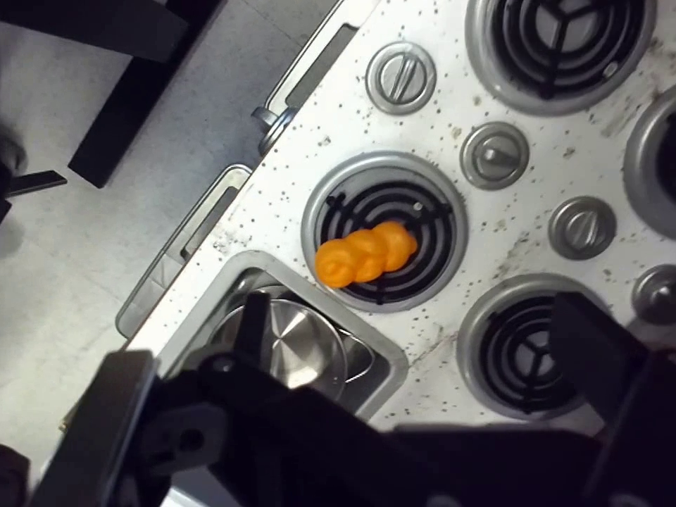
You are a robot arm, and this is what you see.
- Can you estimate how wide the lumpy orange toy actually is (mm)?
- I'd say 39 mm.
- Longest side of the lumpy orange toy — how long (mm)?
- Somewhere around 80 mm.
